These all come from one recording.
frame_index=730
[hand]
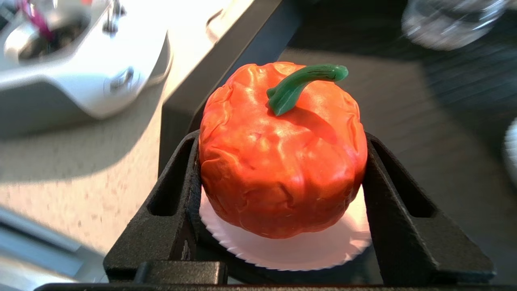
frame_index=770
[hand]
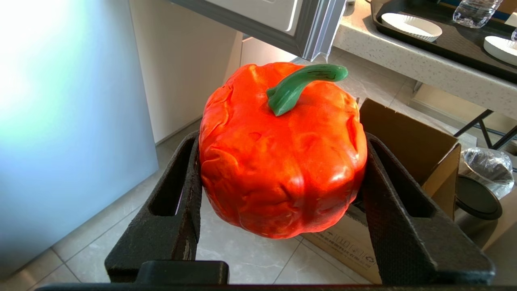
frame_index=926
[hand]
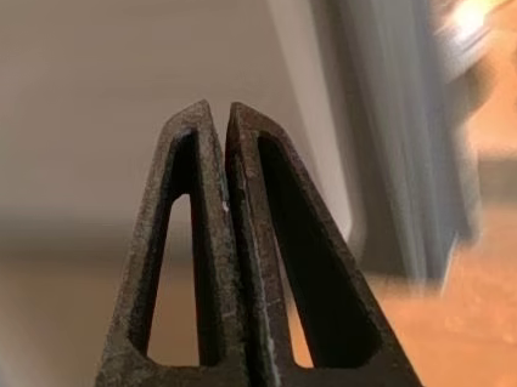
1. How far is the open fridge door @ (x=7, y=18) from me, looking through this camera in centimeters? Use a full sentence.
The photo places the open fridge door @ (x=7, y=18) at a depth of 45.7 centimetres.
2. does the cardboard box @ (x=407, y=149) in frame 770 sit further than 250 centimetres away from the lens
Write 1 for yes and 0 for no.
0
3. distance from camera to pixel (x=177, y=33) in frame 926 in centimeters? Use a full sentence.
The photo places pixel (x=177, y=33) in frame 926 at a depth of 41.9 centimetres.
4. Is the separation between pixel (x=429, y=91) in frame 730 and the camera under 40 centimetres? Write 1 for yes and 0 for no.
1
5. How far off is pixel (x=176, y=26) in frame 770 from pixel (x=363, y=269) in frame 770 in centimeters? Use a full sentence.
As the crow flies, pixel (x=363, y=269) in frame 770 to pixel (x=176, y=26) in frame 770 is 110.8 centimetres.
